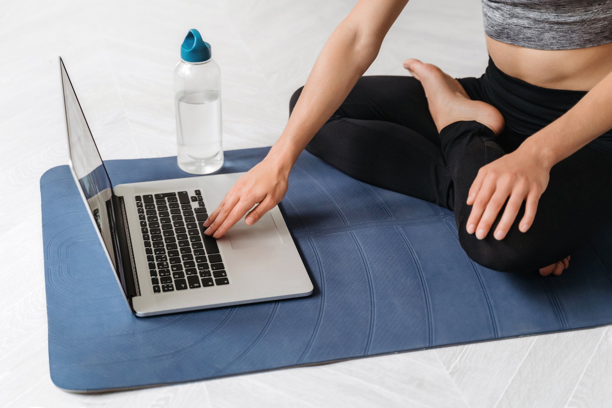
**Question:** For my lab report, what is the width of the clear water bottle at x=197, y=107? Give it in meters. Number only.
**Answer:** 0.08

**Question:** how far away is the silver laptop at x=179, y=238 from the laptop keyboard at x=179, y=242
Give it in meters. Number only.
**Answer:** 0.01

**Question:** Which of these is bigger in the real scene: the clear water bottle at x=197, y=107 or the silver laptop at x=179, y=238?
**Answer:** silver laptop

